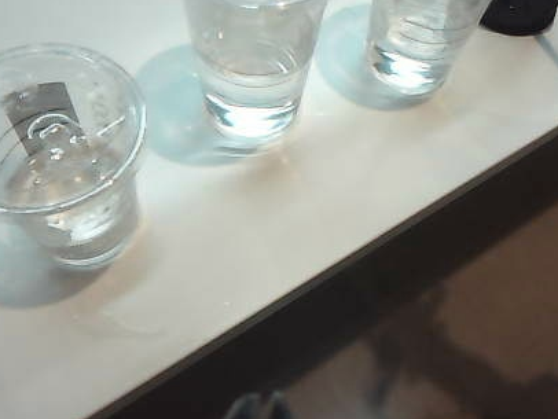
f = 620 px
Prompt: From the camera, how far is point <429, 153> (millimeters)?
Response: 434 mm.

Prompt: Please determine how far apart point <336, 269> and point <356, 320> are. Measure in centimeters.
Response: 76.7 cm.

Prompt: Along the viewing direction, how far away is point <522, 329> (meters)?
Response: 1.148 m.

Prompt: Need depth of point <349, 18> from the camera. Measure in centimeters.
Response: 48.5 cm.

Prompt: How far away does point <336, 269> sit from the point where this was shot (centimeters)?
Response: 39.4 cm.

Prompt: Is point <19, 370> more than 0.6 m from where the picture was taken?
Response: No.

